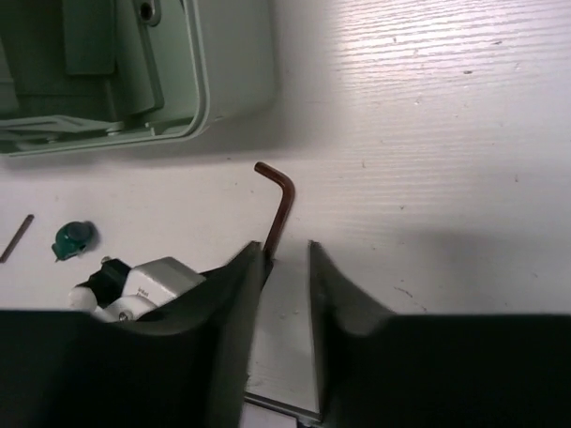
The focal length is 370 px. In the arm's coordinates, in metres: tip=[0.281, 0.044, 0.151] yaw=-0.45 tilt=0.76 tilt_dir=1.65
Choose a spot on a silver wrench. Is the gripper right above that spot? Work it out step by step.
Silver wrench: at (151, 3)
Spot straight below the gripper: (374, 188)
Offset right in the image: about -0.190 m
Offset up in the image: about 0.141 m
Image right, in the arm's axes = (cos(yaw), sin(yaw)) = (cos(-0.45), sin(-0.45)) = (0.900, -0.435)
Image up, in the arm's axes = (-sin(yaw), cos(yaw)) = (0.435, 0.900)
Move = offset right * image right + offset up * image up = -0.190 * (0.900, -0.435) + 0.141 * (0.435, 0.900) = (-0.110, 0.210) m
New position = tip + move = (0.281, 0.044) + (-0.110, 0.210) = (0.171, 0.254) m
Distance to move = sqrt((-0.110)^2 + 0.210^2) = 0.237 m
Lined up (within 0.02 m)? 0.237 >= 0.02, so no
